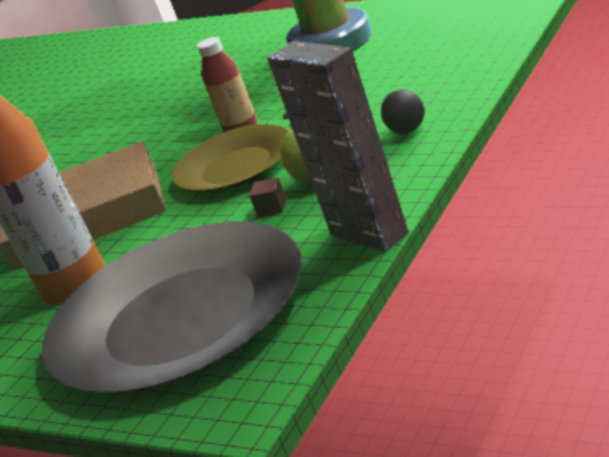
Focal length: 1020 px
- Let me know whether the bottle at (225, 86) is farther from the camera than 2 metres.
1. No
2. Yes
- 1. No
- depth from camera for the ball at (403, 112)
1. 0.33 metres
2. 0.78 metres
3. 1.19 metres
4. 0.51 metres
- 3. 1.19 metres
- The plate at (230, 157) — depth?
1. 1.31 metres
2. 2.38 metres
- 1. 1.31 metres
- Would the point at (168, 178) be farther from the viewpoint than the point at (34, 280)?
1. No
2. Yes
- 2. Yes
- depth of the point at (394, 220)
1. 0.68 metres
2. 0.45 metres
3. 0.30 metres
4. 1.01 metres
- 4. 1.01 metres
- From where this photo was taken, how far away is the point at (117, 73)?
1. 3.63 metres
2. 1.73 metres
- 2. 1.73 metres
- Give me the depth of the point at (359, 244).
1. 0.61 metres
2. 1.04 metres
- 2. 1.04 metres
- Camera distance of the point at (188, 162)?
1. 1.31 metres
2. 2.47 metres
- 1. 1.31 metres
